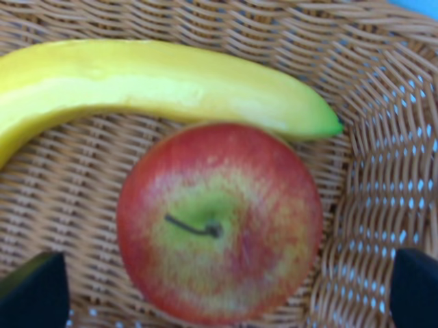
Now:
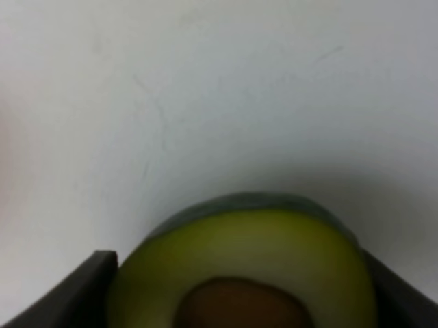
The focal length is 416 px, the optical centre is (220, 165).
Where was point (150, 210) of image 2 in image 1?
out of view
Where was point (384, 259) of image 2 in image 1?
on the gripper
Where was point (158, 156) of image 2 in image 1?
out of view
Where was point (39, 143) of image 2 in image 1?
out of view
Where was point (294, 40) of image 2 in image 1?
out of view
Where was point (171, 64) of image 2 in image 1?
out of view
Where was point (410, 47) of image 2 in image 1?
out of view
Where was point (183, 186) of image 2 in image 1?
out of view
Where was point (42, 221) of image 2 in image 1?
out of view
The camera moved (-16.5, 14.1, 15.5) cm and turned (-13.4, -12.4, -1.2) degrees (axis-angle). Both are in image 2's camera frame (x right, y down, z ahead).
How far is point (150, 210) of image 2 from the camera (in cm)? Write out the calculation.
Match in image 1: out of view, so can't triangulate
Depth by eye: about 14.2 cm
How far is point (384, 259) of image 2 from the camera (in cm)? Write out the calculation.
Match in image 1: it moves with the camera, so can't triangulate
Depth by eye: about 10.7 cm
